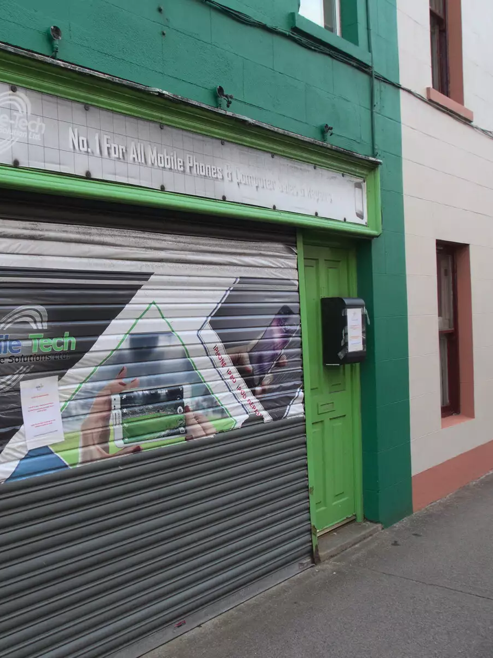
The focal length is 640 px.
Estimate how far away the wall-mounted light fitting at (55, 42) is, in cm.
347.7
